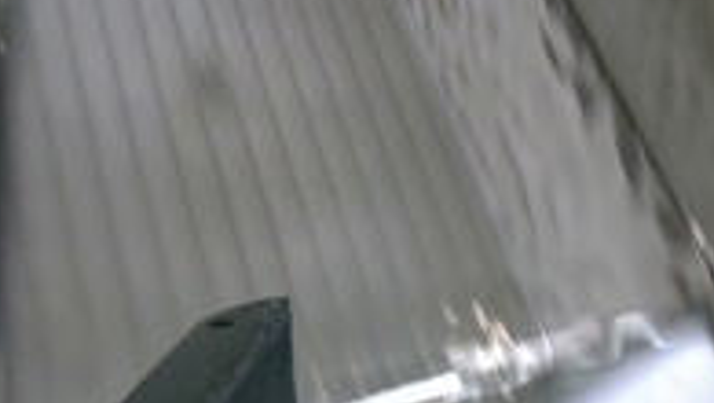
Question: Can you estimate how far pixel [291, 49] is from pixel [371, 261]? Give it in inches.
Answer: 3.1 inches

Question: Can you estimate how far pixel [122, 174] is from pixel [177, 206]? Give it in inches.
Answer: 0.7 inches

Question: Can you estimate how far pixel [485, 258] is from pixel [543, 78]? Give it in inches.
Answer: 3.3 inches

Question: camera to pixel [371, 261] distance pls
Give it in inches.
Answer: 9.1 inches

Question: Is the camera more than 4 inches away from pixel [177, 206]? Write 1 for yes and 0 for no.
Answer: 1

